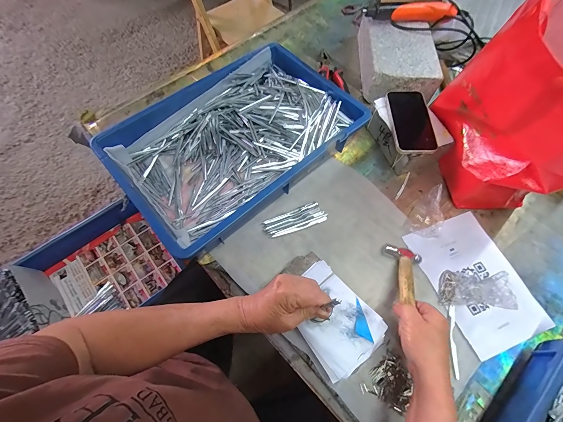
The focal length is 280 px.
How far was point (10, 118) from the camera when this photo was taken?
1.136 meters

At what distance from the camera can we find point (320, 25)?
73.6 cm

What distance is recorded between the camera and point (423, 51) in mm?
584

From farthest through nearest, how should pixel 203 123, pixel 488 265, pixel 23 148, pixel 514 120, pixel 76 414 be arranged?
pixel 23 148 > pixel 203 123 > pixel 488 265 > pixel 514 120 > pixel 76 414

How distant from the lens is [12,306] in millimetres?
567

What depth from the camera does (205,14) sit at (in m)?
1.077

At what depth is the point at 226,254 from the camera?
463mm

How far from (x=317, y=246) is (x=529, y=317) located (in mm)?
341

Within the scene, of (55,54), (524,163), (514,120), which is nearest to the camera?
(514,120)

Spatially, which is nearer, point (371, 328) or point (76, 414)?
point (76, 414)

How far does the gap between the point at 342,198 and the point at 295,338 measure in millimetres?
253

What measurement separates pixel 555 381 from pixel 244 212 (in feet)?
1.465

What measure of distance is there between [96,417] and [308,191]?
16.17 inches

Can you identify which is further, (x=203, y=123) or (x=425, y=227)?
(x=203, y=123)

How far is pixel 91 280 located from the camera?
68.6cm

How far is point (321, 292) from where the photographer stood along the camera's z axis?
1.080ft

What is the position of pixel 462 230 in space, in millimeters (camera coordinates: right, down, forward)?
(320, 34, 494)

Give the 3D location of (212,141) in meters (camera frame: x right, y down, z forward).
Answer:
(-0.132, -0.133, 0.537)

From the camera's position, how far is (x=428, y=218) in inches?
19.21

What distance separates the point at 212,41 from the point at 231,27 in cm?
10.3

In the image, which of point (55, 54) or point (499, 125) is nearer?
point (499, 125)

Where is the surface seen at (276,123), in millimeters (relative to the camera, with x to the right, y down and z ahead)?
(-10, -169, 537)

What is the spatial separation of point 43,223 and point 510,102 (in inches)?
51.36
